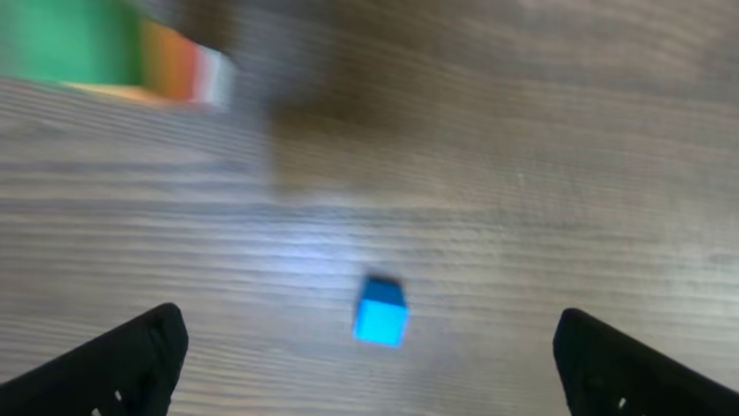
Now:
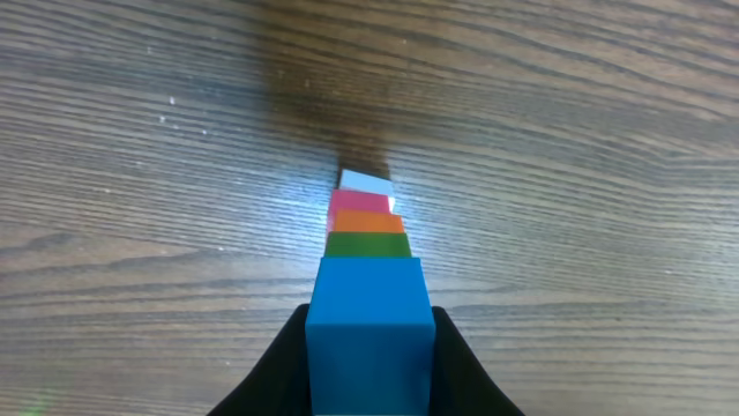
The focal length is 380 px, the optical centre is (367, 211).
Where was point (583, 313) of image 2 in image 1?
[440, 227]
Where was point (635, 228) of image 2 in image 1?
[480, 132]
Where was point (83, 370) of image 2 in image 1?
out of view
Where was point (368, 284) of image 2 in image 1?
moved
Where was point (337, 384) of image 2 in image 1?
on the gripper
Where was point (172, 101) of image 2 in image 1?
out of view
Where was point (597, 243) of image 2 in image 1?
[444, 146]
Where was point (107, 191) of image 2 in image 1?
out of view
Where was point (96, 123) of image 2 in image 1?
out of view
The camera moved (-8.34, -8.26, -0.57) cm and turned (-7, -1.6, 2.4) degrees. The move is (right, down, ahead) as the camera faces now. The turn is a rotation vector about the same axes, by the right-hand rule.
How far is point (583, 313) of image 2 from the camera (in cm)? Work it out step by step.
Match in image 1: (440, 227)
Lens distortion: small
Without the rotation = (440, 227) rotated by (7, 1.6, -2.4) degrees = (451, 177)
Parallax in y = 177 − 313 = -136 px
Pixels from centre = 177 − 211 = -34 px
Depth = (focal length × move down − pixels from centre × move ahead) ÷ parallax = (380 × (-8.26) − (-34) × (-0.57)) ÷ (-136) = (-3138.8 − 19.38) ÷ (-136) = -3158.18 ÷ (-136) = 23.2 cm
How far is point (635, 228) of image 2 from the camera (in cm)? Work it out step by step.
Match in image 1: (480, 132)
Lens distortion: small
Without the rotation = (480, 132) rotated by (7, 1.6, -2.4) degrees = (491, 76)
Parallax in y = 76 − 228 = -152 px
Pixels from centre = 76 − 211 = -135 px
Depth = (focal length × move down − pixels from centre × move ahead) ÷ parallax = (380 × (-8.26) − (-135) × (-0.57)) ÷ (-152) = (-3138.8 − 76.95) ÷ (-152) = -3215.75 ÷ (-152) = 21.2 cm
